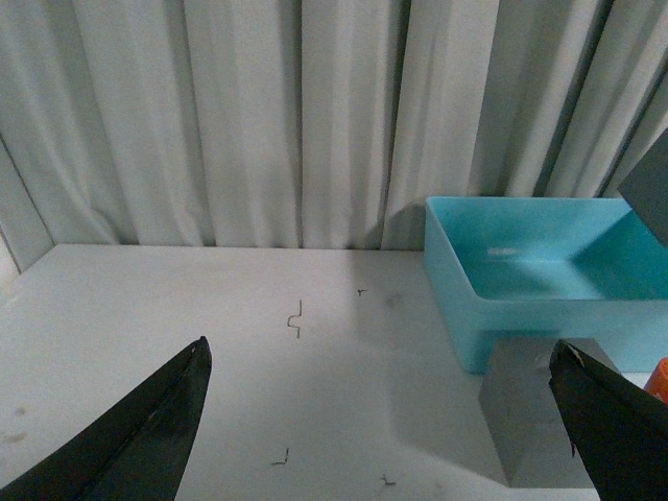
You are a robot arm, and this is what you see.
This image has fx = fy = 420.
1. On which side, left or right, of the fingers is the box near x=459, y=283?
Right.
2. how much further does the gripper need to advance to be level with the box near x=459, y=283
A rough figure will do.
28 cm.
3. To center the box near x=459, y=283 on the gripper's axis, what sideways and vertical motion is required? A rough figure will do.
Right: 12 cm, down: 17 cm.
